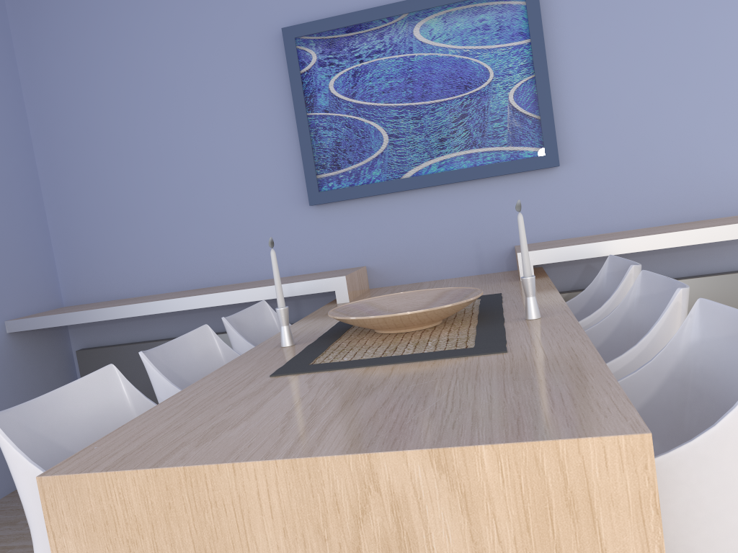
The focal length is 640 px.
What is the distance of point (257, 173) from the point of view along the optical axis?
3407mm

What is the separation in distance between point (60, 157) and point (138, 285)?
2.80ft

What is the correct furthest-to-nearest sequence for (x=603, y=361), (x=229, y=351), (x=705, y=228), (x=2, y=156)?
(x=2, y=156) > (x=705, y=228) > (x=229, y=351) > (x=603, y=361)

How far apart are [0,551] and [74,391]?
1.39 metres

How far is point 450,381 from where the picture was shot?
1319 mm

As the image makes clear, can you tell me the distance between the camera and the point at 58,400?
1.58 m

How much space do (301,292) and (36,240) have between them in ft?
5.58

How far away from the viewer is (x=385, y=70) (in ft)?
10.3

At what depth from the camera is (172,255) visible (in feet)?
11.7

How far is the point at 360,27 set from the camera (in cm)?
314

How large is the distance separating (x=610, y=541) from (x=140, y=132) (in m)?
3.26

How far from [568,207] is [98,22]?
106 inches

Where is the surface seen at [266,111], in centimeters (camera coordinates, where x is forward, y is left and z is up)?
(336, 54, 87)

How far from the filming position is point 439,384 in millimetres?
1302

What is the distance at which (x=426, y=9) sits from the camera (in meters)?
3.07

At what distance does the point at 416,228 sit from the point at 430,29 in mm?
968

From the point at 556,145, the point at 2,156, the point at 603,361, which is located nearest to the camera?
the point at 603,361

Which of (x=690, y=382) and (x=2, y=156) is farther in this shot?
(x=2, y=156)

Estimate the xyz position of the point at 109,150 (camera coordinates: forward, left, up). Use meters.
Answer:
(3.56, 1.45, 0.71)

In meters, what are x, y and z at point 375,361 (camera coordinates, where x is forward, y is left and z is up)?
(1.60, -0.02, -0.21)

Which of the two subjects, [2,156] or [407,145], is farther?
[2,156]

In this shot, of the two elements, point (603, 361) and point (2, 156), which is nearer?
point (603, 361)

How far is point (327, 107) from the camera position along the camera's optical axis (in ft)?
10.6
